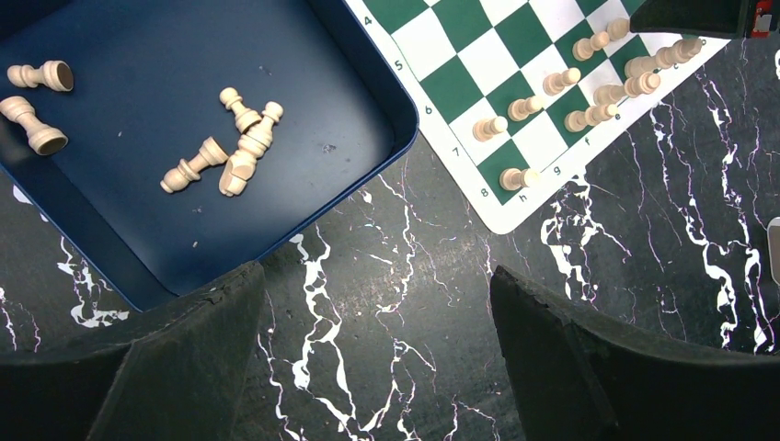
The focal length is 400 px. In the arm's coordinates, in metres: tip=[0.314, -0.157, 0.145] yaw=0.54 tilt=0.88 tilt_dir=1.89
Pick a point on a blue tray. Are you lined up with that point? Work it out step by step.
Blue tray: pixel (155, 52)
Spot straight below the gripper: (331, 245)
Error right in the image: about -0.109 m
Error up in the image: about 0.120 m
Image right, in the arm's axes = (cos(yaw), sin(yaw)) = (cos(0.54), sin(0.54)) = (0.858, 0.514)
Image up, in the arm's axes = (-sin(yaw), cos(yaw)) = (-0.514, 0.858)
Move = error right * image right + error up * image up = -0.109 * (0.858, 0.514) + 0.120 * (-0.514, 0.858) = (-0.155, 0.047) m
Target = tip + move = (0.314, -0.157) + (-0.155, 0.047) = (0.159, -0.110) m
Length of the move = sqrt((-0.155)^2 + 0.047^2) = 0.162 m
Lined up (within 0.02 m)? 0.162 >= 0.02, so no
